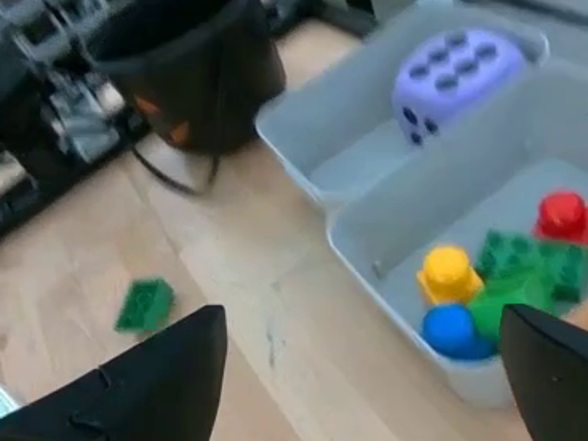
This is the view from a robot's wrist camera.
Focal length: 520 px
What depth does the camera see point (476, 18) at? 401 mm
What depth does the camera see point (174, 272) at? 463 mm
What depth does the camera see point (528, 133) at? 368 mm
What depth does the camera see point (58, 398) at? 65 mm
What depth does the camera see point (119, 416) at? 61 mm
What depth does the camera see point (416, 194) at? 345 mm
